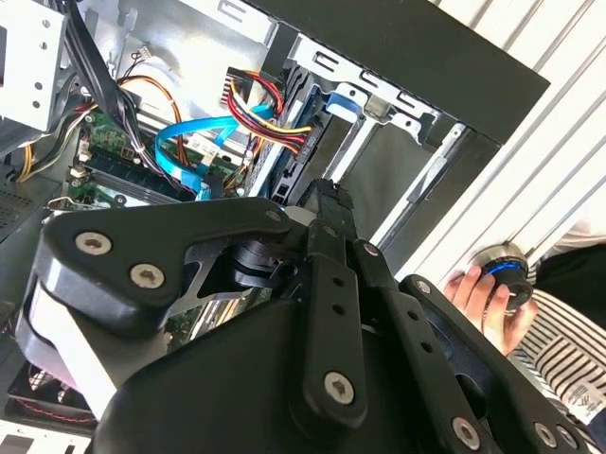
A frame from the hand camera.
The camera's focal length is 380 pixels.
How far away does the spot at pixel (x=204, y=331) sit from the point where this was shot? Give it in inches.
15.4 inches.
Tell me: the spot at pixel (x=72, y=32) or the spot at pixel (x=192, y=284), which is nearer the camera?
Pretty sure it's the spot at pixel (x=192, y=284).
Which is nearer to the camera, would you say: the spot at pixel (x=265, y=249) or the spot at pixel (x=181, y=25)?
Pretty sure it's the spot at pixel (x=265, y=249).
